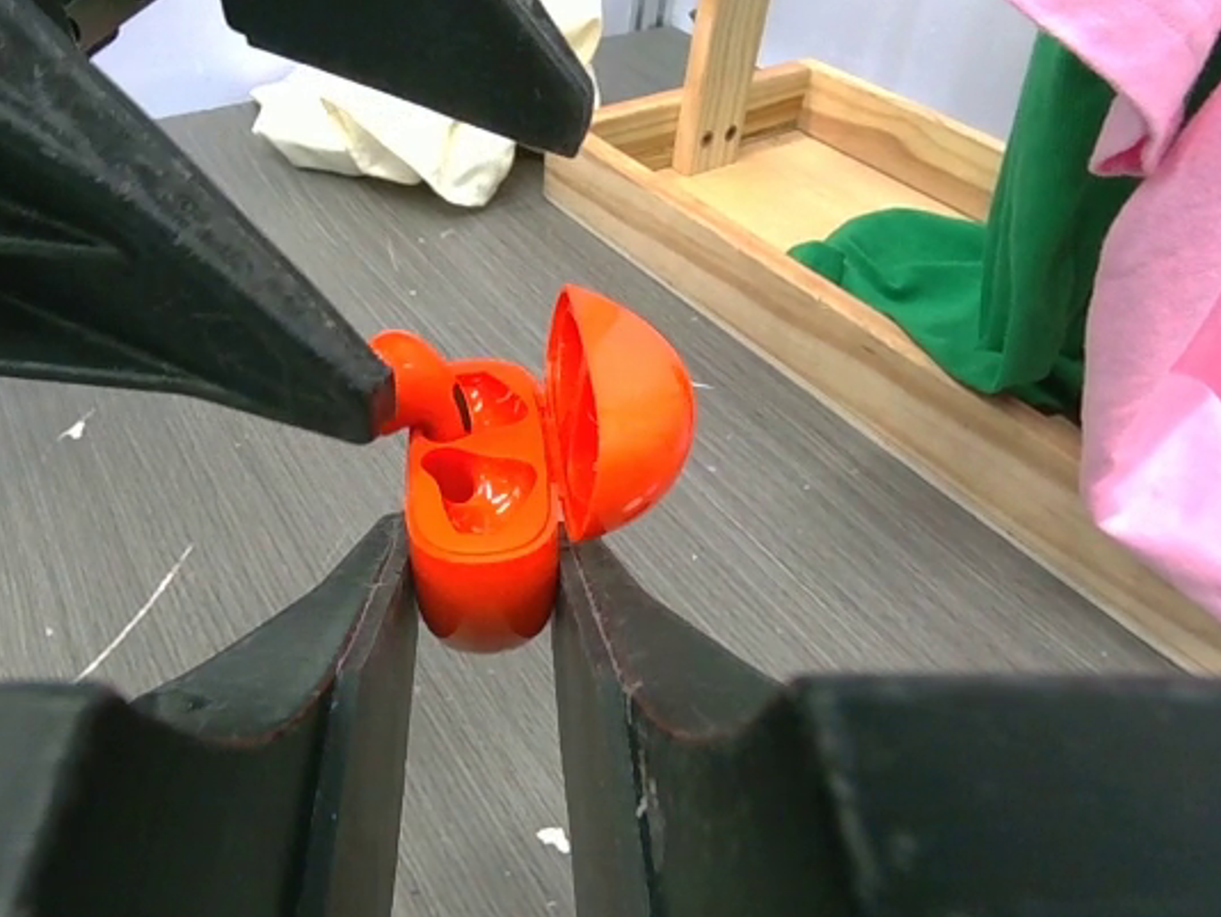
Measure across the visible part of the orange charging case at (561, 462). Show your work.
True size ≈ 3.9 cm
Edge pixels: (406, 494), (691, 437)
Apparent size = √((691 − 406)² + (494 − 437)²) = 291 px
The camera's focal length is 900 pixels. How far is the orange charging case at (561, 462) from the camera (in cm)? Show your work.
Distance from the camera = focal length × true size / apparent size = 900 × 3.9 / 291 = 12.1 cm
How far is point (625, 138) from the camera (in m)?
0.57
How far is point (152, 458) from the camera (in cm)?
39.7
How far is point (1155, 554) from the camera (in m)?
0.30
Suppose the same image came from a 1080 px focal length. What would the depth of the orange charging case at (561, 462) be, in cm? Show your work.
Distance from the camera = focal length × true size / apparent size = 1080 × 3.9 / 291 = 14.5 cm
